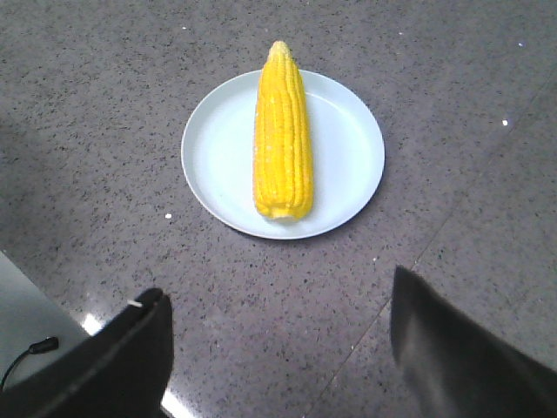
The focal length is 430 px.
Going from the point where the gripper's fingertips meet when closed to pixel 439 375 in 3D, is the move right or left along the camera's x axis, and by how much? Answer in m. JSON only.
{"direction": "right", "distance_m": 0.031}

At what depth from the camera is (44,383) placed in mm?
72

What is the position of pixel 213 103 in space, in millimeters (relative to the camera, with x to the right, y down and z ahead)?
(-60, -93, 416)

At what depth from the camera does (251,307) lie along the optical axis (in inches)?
13.57

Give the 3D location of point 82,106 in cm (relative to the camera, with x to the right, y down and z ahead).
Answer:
(-19.2, -9.1, 42.8)

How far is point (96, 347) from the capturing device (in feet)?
0.274

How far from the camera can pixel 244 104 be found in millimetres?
428

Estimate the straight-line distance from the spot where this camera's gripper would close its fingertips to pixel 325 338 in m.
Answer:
0.235

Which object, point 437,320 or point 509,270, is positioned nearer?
point 437,320

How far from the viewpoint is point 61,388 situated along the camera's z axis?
0.070 meters

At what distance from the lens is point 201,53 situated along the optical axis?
46.5 cm

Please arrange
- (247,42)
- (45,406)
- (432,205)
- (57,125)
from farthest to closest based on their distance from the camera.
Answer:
(247,42) > (57,125) > (432,205) > (45,406)

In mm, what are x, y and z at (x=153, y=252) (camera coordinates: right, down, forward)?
(-103, 45, 363)

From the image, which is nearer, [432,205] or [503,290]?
[503,290]

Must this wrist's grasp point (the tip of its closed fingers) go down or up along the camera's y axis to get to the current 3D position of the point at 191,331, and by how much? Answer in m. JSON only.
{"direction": "down", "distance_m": 0.071}

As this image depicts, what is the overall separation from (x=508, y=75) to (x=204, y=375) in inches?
16.74

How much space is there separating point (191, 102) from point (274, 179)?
149mm

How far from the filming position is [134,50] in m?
0.463

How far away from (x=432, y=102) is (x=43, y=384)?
1.447 ft

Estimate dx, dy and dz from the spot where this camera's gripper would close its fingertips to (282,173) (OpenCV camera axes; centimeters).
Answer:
(0.2, -5.2, 22.9)

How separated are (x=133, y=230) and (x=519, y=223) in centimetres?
34.0

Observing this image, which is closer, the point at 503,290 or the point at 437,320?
the point at 437,320

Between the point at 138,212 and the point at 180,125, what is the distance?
0.098 metres

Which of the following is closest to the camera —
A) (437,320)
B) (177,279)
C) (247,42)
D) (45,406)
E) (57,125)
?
(45,406)

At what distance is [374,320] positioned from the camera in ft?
1.124

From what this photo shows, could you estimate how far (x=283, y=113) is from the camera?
1.209ft

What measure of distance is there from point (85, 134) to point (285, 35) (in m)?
0.237
